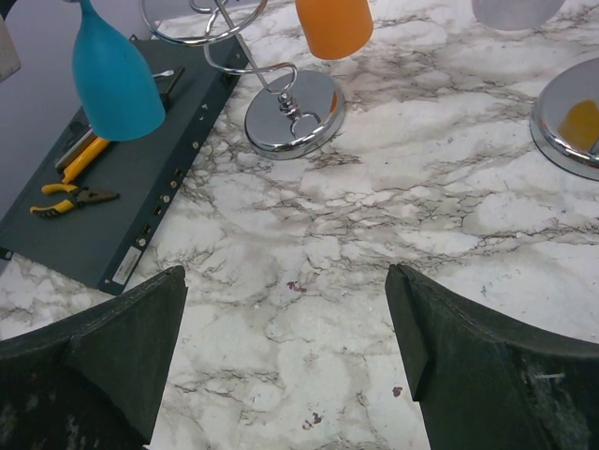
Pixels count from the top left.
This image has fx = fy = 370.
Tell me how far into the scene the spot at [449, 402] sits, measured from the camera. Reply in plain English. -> The range from the camera to the spot at [449, 402] is 9.4 centimeters.
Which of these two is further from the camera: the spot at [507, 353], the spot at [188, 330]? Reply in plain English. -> From the camera's viewpoint, the farther of the spot at [507, 353] and the spot at [188, 330] is the spot at [188, 330].
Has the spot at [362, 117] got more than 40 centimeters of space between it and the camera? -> Yes.
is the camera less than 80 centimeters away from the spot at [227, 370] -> Yes.
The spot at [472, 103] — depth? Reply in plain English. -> The spot at [472, 103] appears at a camera distance of 43.2 centimeters.
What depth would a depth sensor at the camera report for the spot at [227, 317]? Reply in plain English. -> The range from the camera to the spot at [227, 317] is 42.1 centimeters.
